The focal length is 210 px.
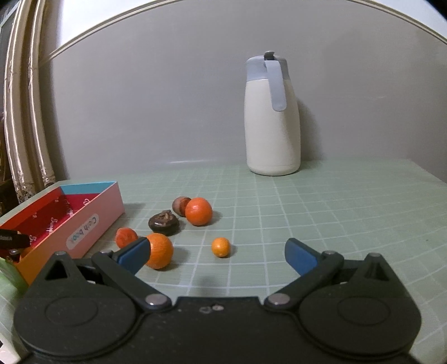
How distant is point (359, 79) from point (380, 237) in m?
0.482

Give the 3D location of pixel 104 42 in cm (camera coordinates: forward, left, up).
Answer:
(48.7, 37.9, 49.2)

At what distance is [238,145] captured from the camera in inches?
21.95

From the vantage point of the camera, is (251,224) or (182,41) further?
(182,41)

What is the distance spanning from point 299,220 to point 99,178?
606 mm

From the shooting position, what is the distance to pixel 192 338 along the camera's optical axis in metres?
0.041

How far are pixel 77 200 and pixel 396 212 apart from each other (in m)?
0.577

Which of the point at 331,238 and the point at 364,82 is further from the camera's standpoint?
the point at 364,82

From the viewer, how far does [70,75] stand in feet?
1.768

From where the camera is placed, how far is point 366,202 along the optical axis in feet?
0.928

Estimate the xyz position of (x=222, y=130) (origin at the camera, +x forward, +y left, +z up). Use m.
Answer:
(0.549, -0.011, 0.163)

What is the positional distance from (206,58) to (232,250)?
1.629ft

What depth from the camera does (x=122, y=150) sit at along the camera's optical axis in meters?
0.614

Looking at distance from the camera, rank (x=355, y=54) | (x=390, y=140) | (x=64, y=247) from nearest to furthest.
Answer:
(x=64, y=247) → (x=355, y=54) → (x=390, y=140)

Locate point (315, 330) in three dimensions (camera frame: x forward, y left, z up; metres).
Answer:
(0.040, -0.025, -0.036)

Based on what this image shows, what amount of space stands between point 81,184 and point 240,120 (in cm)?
41.7

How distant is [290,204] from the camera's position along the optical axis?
31.5 centimetres

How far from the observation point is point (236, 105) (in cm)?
52.0

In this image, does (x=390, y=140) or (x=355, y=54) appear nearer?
(x=355, y=54)

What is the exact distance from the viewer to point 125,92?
0.545 metres

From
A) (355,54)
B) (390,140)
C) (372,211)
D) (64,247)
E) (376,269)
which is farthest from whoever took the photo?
(390,140)

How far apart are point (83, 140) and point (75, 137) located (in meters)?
0.045

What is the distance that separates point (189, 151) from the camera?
584mm
